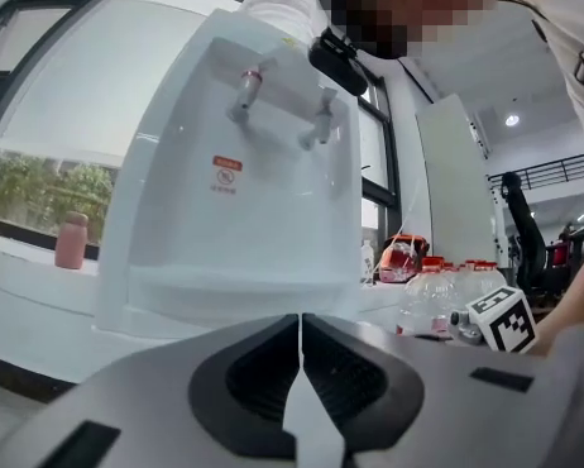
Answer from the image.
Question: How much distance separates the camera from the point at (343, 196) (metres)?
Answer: 0.274

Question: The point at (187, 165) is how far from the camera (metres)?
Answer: 0.174

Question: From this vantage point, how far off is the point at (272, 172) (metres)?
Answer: 0.231

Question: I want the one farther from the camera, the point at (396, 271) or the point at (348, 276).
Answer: point at (396, 271)

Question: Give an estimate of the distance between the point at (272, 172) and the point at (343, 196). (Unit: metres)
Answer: 0.112

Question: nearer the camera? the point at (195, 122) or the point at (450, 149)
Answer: point at (195, 122)

